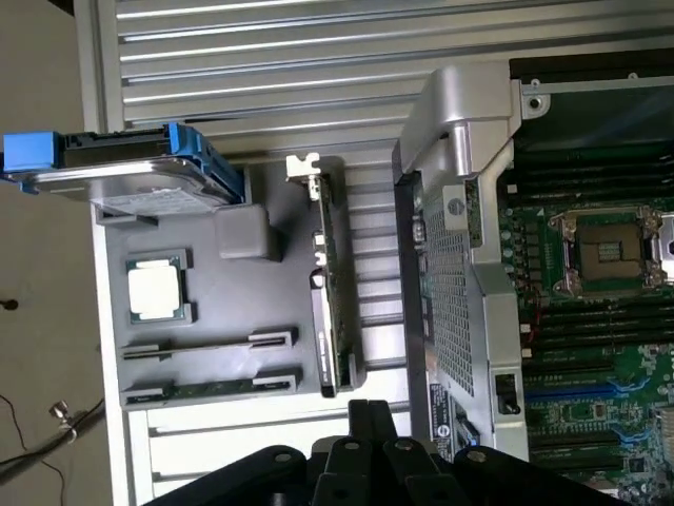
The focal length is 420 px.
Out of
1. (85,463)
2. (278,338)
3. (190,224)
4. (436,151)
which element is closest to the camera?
(436,151)

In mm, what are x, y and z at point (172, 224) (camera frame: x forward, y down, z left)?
(367, -30, 145)

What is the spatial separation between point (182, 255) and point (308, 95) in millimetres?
183

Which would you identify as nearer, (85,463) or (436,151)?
(436,151)

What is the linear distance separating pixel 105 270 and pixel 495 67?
0.347 m

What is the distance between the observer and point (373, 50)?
0.380 meters

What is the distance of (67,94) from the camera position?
1267mm

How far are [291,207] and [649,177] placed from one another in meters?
0.314

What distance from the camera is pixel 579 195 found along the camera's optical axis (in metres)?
0.358

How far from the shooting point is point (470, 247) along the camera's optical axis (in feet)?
0.726

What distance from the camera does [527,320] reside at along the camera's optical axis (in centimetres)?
34.7

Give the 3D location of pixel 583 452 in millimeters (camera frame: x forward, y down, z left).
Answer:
(350, 166, -211)

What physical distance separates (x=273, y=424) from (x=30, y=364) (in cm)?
121.5

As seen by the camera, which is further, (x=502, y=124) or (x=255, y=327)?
(x=255, y=327)

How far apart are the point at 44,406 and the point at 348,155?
1.320m

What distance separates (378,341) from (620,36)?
1.161 feet

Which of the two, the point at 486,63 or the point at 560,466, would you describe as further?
the point at 560,466

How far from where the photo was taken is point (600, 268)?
1.166 feet

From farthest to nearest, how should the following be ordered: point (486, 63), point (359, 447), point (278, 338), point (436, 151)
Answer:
point (278, 338), point (436, 151), point (486, 63), point (359, 447)

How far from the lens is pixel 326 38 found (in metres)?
0.381

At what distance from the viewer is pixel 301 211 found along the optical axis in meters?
0.368

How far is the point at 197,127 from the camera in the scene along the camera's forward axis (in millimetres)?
381

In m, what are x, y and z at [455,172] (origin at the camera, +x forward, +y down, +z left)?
(0.221, -0.046, -0.064)
